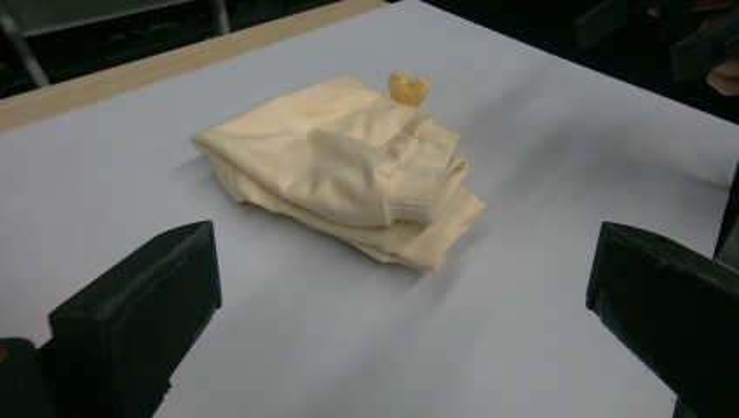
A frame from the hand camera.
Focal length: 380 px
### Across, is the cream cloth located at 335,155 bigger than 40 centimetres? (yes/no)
no

